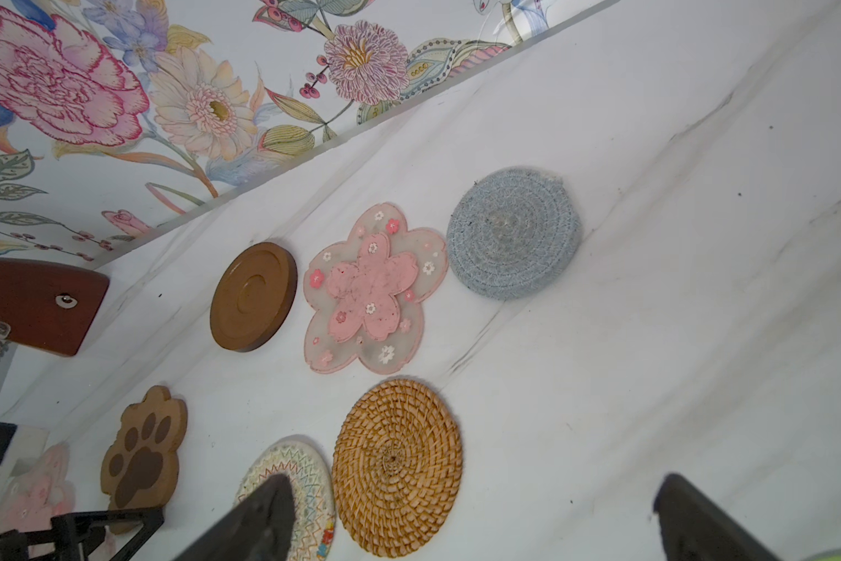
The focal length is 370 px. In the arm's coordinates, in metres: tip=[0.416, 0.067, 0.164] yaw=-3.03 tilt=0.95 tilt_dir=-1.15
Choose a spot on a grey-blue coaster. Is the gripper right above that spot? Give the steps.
Grey-blue coaster: pixel (515, 221)
Where the gripper would land: (566, 475)
Offset right in the image ≈ -0.020 m
Offset up in the image ≈ 0.166 m
Image right, in the arm's axes = (cos(yaw), sin(yaw)) = (cos(-3.03), sin(-3.03)) = (-0.994, -0.111)
Image up, in the arm's axes = (-sin(yaw), cos(yaw)) = (0.111, -0.994)
Move = offset right × image right + offset up × image up = -0.020 × (-0.994, -0.111) + 0.166 × (0.111, -0.994) = (0.038, -0.163) m
Goal = tip + move = (0.416, 0.067) + (0.038, -0.163) = (0.454, -0.096) m
Distance to move = √(0.038² + (-0.163)²) = 0.167 m
Lined up (within 0.02 m)? 0.167 ≥ 0.02, so no
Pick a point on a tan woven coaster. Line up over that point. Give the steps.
Tan woven coaster: pixel (398, 450)
Where the gripper would land: (566, 475)
Offset right in the image ≈ -0.116 m
Offset up in the image ≈ 0.014 m
Image right, in the arm's axes = (cos(yaw), sin(yaw)) = (cos(-3.03), sin(-3.03)) = (-0.994, -0.111)
Image up, in the arm's axes = (-sin(yaw), cos(yaw)) = (0.111, -0.994)
Move = offset right × image right + offset up × image up = -0.116 × (-0.994, -0.111) + 0.014 × (0.111, -0.994) = (0.117, -0.001) m
Goal = tip + move = (0.416, 0.067) + (0.117, -0.001) = (0.533, 0.066) m
Distance to move = √(0.117² + (-0.001)²) = 0.117 m
Lined up before the move (within 0.02 m)? 0.117 ≥ 0.02, so no
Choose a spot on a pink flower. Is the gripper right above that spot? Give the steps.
Pink flower: pixel (365, 51)
Where the gripper would land: (566, 475)
Offset right in the image ≈ -0.160 m
Offset up in the image ≈ 0.377 m
Image right, in the arm's axes = (cos(yaw), sin(yaw)) = (cos(-3.03), sin(-3.03)) = (-0.994, -0.111)
Image up, in the arm's axes = (-sin(yaw), cos(yaw)) = (0.111, -0.994)
Move = offset right × image right + offset up × image up = -0.160 × (-0.994, -0.111) + 0.377 × (0.111, -0.994) = (0.201, -0.357) m
Goal = tip + move = (0.416, 0.067) + (0.201, -0.357) = (0.617, -0.290) m
Distance to move = √(0.201² + (-0.357)²) = 0.410 m
Lined up (within 0.02 m)? 0.410 ≥ 0.02, so no
